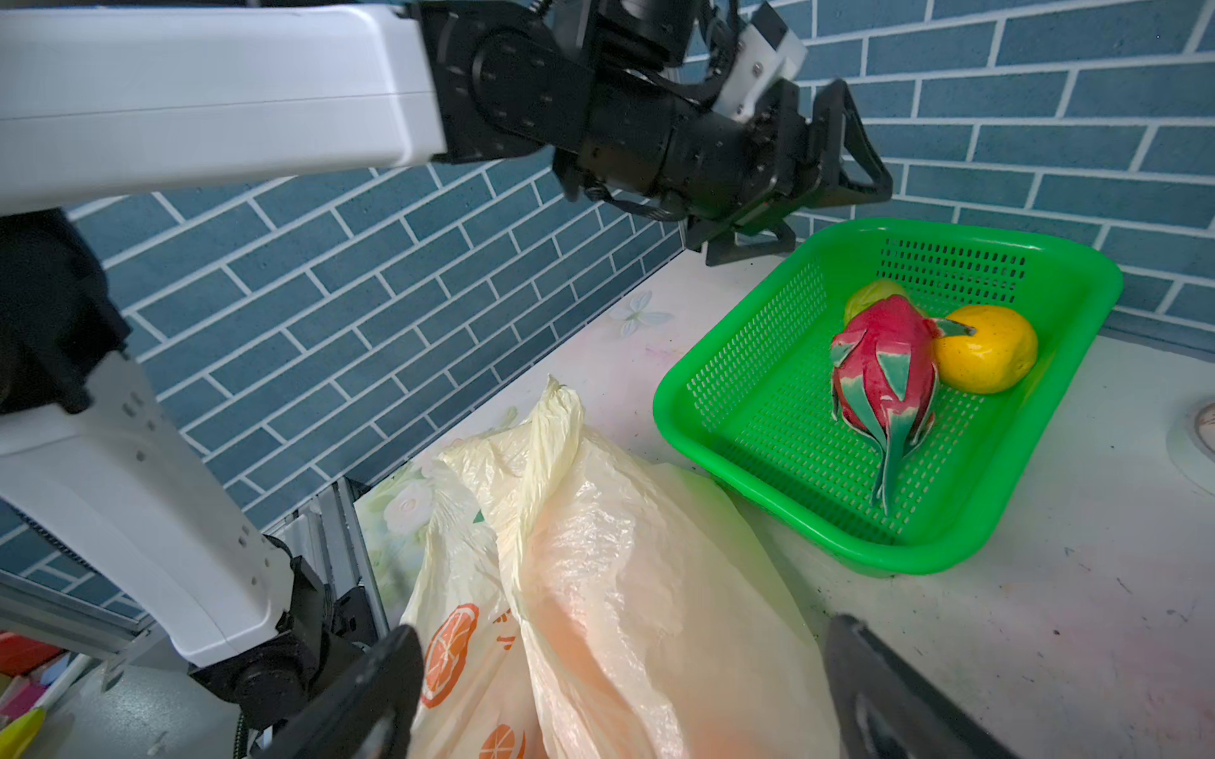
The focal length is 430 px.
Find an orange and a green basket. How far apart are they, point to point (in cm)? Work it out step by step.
Orange: at (984, 362), depth: about 37.9 cm
Green basket: at (744, 396), depth: about 49.2 cm
Offset across the image: about 18.2 cm
Depth offset = 49.2 - 37.9 = 11.3 cm
Total distance = sqrt(offset across the image^2 + depth offset^2) = sqrt(18.2^2 + 11.3^2) = 21.4 cm
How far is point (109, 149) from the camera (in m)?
0.149
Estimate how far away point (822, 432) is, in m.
0.447
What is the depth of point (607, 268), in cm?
78.8
